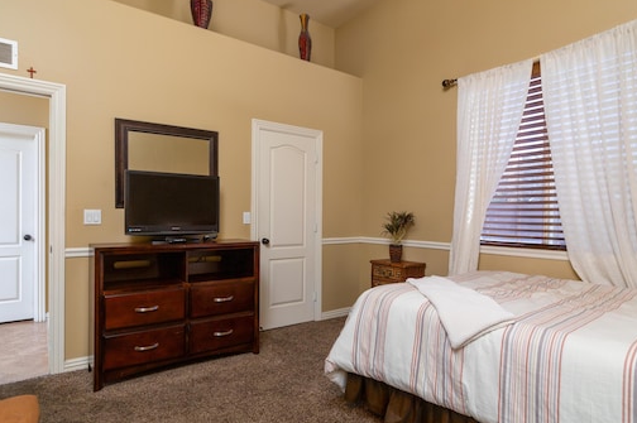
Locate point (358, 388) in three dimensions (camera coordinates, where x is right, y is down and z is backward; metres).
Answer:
(0.24, 1.07, -2.27)

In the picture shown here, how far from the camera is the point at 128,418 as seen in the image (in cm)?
215

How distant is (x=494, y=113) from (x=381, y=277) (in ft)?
6.14

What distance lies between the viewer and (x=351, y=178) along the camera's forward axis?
187 inches

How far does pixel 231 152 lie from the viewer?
3736mm

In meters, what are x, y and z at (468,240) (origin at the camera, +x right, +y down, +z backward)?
(1.34, 0.26, -3.45)

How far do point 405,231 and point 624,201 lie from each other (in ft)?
6.31

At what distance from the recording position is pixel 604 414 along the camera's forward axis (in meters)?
1.36

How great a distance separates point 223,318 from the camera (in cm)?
308

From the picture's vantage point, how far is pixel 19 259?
13.7 ft

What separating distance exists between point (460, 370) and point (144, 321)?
7.04ft

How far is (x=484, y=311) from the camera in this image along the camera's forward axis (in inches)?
70.4

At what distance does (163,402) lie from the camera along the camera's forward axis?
235cm

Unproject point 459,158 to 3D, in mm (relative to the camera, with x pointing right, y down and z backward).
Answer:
(1307, -493, -3591)

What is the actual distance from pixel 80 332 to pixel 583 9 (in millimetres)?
4606

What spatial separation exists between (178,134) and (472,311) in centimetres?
280

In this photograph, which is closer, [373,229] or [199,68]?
[199,68]

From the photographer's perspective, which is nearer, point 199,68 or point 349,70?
point 199,68

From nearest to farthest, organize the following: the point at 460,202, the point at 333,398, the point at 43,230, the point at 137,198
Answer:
the point at 333,398
the point at 137,198
the point at 460,202
the point at 43,230

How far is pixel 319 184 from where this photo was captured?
4438 millimetres

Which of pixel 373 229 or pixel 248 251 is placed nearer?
pixel 248 251

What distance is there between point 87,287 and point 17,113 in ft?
8.42

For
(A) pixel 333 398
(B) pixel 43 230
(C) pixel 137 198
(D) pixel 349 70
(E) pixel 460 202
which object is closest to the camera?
(A) pixel 333 398
